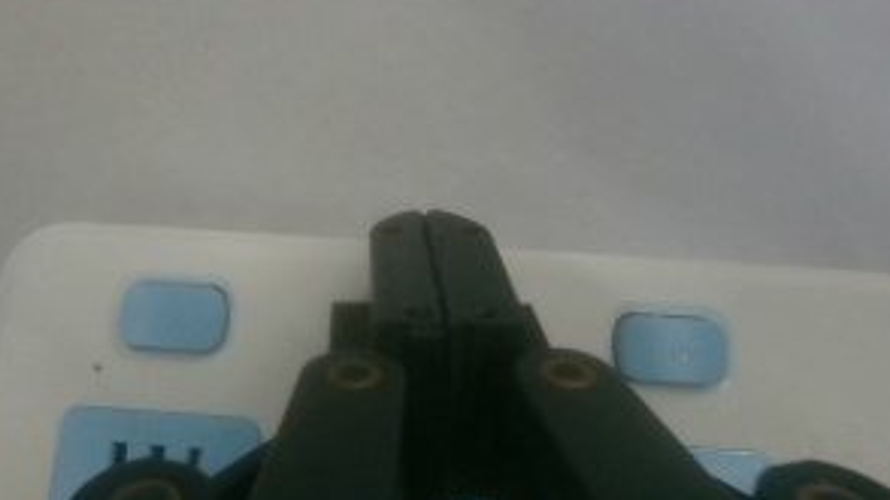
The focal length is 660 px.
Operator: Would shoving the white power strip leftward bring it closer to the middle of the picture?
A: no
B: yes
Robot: B: yes
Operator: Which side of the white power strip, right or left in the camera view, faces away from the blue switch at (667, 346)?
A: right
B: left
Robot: A: right
